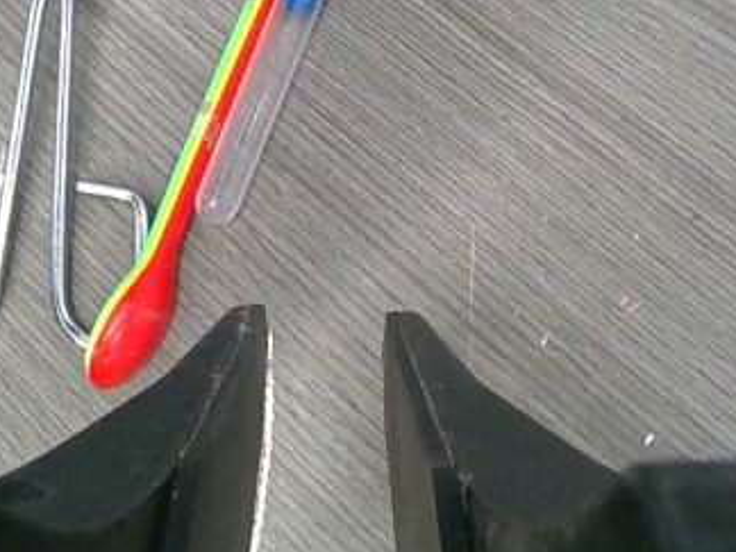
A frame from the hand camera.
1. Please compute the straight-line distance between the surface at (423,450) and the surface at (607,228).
Approx. 15.9 cm
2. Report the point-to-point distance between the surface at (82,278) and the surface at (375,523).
Approx. 10.8 cm
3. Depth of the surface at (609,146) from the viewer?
Approx. 23.6 cm
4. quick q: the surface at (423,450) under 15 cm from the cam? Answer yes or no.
Yes
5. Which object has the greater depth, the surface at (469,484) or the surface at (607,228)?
The surface at (607,228)
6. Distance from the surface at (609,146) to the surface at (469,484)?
Approx. 17.7 cm
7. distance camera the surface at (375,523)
Approx. 23.3 cm
